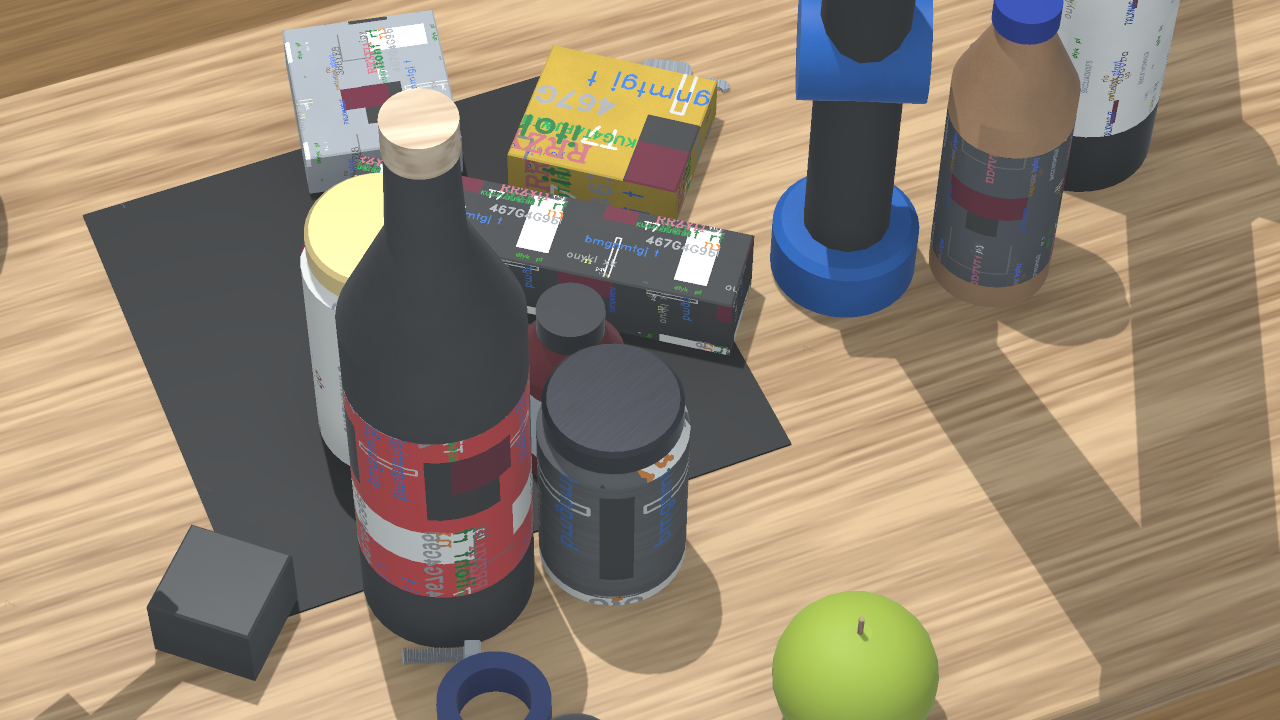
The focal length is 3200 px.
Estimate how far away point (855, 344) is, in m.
1.495
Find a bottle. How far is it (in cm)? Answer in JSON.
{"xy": [1005, 157], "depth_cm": 142.6}
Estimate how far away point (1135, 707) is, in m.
1.398
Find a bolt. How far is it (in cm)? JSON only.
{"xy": [441, 654], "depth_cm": 137.8}
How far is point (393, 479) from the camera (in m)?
1.296
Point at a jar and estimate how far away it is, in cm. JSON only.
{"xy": [612, 474], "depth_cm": 132.6}
